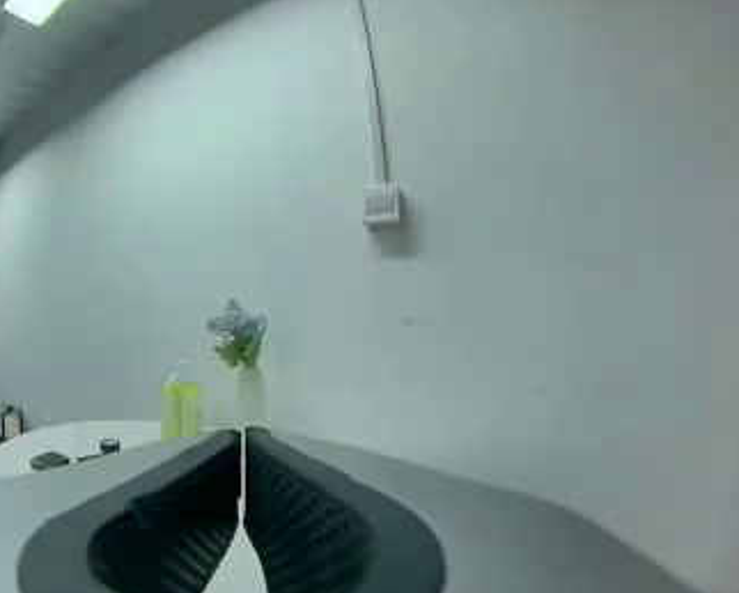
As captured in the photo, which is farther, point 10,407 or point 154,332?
point 10,407

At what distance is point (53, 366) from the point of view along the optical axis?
126.5 centimetres

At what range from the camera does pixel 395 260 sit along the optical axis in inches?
32.42

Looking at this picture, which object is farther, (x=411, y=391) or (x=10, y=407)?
(x=10, y=407)

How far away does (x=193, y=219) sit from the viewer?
1001mm

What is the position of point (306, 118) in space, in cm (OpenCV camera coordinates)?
(-15.3, -49.7, 89.1)

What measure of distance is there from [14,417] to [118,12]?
2.352 meters

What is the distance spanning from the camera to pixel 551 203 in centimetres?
73.0

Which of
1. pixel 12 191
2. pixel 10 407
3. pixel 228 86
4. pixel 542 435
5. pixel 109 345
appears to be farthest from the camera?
pixel 12 191

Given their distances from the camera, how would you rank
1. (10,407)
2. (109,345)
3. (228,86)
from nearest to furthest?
(228,86) → (109,345) → (10,407)

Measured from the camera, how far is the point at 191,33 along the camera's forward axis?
1.041 meters

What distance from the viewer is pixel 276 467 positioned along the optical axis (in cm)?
9.2

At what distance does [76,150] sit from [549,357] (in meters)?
2.121

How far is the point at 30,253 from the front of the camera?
1399 mm

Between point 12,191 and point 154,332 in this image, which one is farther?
point 12,191

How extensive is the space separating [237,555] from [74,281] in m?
1.480

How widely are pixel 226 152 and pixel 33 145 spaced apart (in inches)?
76.45

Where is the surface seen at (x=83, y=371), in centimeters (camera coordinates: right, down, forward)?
(-121.8, 37.4, 117.5)

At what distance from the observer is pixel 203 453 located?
9.0cm

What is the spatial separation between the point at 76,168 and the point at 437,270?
1760 mm

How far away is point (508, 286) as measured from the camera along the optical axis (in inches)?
29.80

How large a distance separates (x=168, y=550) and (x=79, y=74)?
2.474 metres

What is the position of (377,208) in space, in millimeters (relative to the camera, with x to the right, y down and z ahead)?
(23, -198, 793)
